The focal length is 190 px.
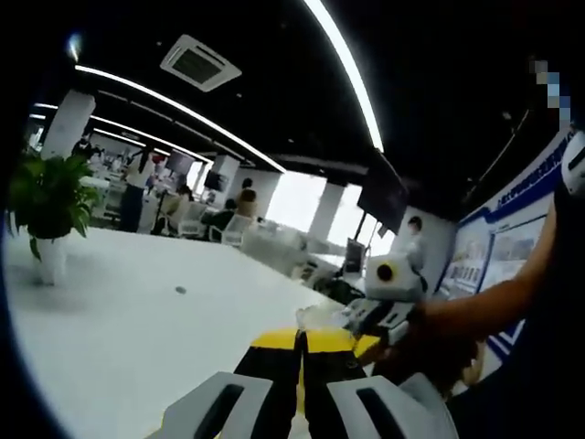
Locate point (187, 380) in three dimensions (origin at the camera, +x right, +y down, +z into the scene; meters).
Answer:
(-0.205, 0.253, 0.231)

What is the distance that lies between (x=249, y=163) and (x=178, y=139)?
8.515ft

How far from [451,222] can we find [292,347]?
502.8cm

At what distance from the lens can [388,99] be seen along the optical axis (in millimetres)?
1784

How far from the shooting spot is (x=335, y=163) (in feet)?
14.083

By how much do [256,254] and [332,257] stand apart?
200.5 centimetres

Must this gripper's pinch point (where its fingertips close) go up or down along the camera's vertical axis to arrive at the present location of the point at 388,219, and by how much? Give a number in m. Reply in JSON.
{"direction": "up", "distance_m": 0.180}

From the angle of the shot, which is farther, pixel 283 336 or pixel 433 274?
pixel 433 274

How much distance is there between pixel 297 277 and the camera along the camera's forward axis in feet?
8.214

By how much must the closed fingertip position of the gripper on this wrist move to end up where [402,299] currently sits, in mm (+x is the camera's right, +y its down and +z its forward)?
(135, 28, 98)

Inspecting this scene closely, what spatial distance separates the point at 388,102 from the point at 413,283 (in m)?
2.631

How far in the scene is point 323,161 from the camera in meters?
4.405

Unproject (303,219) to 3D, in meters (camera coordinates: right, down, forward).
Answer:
(0.020, -0.560, 5.313)

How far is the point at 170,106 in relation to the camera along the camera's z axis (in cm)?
275.2

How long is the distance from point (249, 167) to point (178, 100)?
381.2cm

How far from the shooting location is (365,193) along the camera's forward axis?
0.935 m

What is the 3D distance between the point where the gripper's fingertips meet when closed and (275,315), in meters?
0.564

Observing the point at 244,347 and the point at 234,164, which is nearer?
the point at 244,347

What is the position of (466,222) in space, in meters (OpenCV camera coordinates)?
(3.376, -0.347, 2.909)

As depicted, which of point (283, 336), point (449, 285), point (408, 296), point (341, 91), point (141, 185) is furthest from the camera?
point (449, 285)

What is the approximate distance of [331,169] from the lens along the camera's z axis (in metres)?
4.476

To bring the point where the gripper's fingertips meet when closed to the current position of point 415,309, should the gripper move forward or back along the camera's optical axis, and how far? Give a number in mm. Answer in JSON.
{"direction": "forward", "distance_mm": 85}

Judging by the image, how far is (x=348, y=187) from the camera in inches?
198.21

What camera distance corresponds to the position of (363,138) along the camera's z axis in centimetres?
304.5

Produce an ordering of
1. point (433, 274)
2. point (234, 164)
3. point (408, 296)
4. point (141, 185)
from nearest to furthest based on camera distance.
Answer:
point (408, 296)
point (141, 185)
point (433, 274)
point (234, 164)

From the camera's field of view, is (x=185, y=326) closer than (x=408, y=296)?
No

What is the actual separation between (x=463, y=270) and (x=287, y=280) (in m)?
3.106
